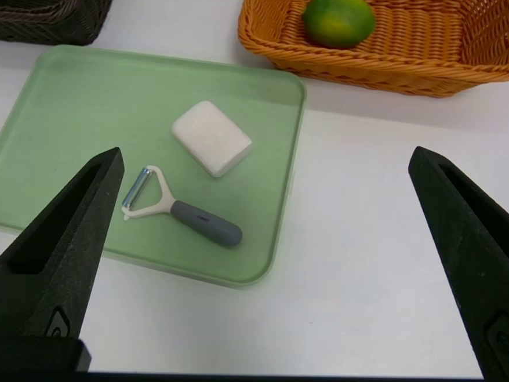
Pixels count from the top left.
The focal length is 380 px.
Reading the photo row by row from the bottom, which of the peeler or the white soap-like block at (207,133) would you reach first? Answer: the peeler
Suppose the green fruit at (338,18) and the peeler trade spots. Would the green fruit at (338,18) then be the one farther left in the image? Answer: yes
For a person standing where the camera is and facing the same way, which hand, left or right, is farther from the green tray at (104,98)? Answer: right
If someone behind the camera can't find the green fruit at (338,18), should I say check to the right or left of the white soap-like block at (207,133)? Answer: right
Suppose the picture is rotated 270 degrees clockwise. Is the green tray at (104,98) then in the top or bottom half? Answer: bottom
